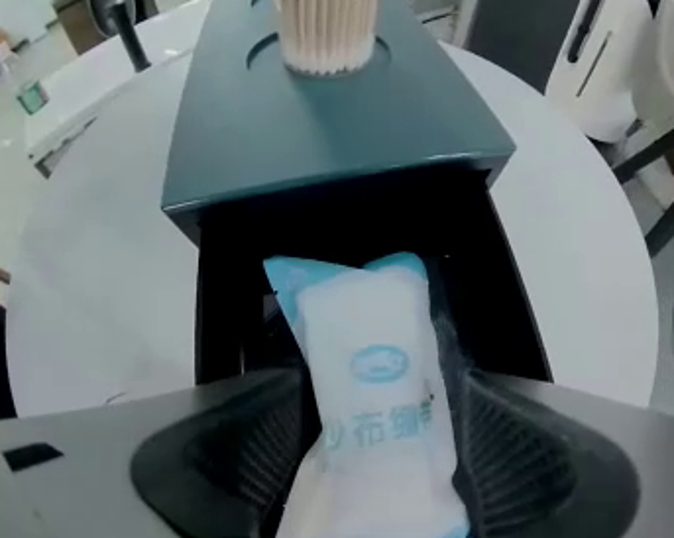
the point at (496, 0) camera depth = 68.2cm.
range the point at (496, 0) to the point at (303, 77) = 111.7cm.
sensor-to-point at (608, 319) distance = 15.7cm.
